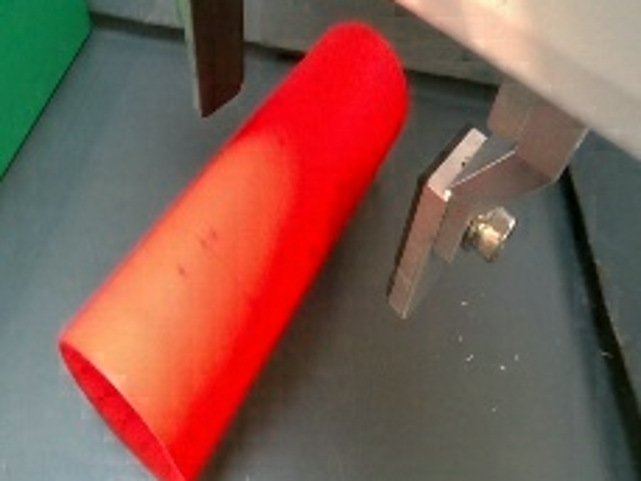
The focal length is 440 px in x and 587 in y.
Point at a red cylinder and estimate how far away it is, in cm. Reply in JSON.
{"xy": [169, 348], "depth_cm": 11.5}
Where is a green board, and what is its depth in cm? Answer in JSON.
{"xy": [4, 6], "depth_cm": 19.3}
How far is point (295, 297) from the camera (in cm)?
14.8
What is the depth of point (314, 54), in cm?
18.3
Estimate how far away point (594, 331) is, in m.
0.18
